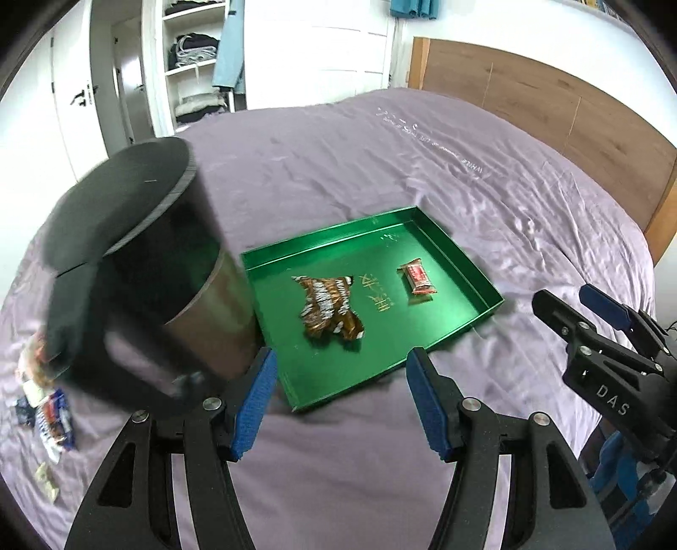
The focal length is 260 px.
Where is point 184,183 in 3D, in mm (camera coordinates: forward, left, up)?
(114, 83, 55)

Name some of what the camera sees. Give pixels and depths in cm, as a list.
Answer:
- dark cylindrical container [140, 271]: 10.5 cm
- small red snack bar [418, 277]: 33.7 cm
- brown-and-white snack packet [332, 307]: 26.7 cm
- green tray [461, 250]: 37.6 cm

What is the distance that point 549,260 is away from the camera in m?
0.38

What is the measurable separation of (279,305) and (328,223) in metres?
0.16

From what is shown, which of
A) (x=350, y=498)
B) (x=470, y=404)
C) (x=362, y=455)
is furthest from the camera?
(x=362, y=455)

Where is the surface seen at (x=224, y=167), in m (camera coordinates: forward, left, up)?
(0.517, 0.267, 0.275)

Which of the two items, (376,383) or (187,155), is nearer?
(187,155)

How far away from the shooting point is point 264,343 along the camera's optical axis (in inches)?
11.20

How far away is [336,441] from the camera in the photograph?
0.676 ft

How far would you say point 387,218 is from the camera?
409 millimetres

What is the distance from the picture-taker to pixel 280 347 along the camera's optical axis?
285 millimetres

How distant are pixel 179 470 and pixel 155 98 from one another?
2.04 meters

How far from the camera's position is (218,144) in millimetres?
624

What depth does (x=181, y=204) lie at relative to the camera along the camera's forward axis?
0.11 meters

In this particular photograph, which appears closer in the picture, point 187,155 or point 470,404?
point 470,404

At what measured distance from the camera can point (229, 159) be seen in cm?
54.8

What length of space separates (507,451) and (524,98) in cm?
121.8

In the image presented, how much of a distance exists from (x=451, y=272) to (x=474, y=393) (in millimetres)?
187
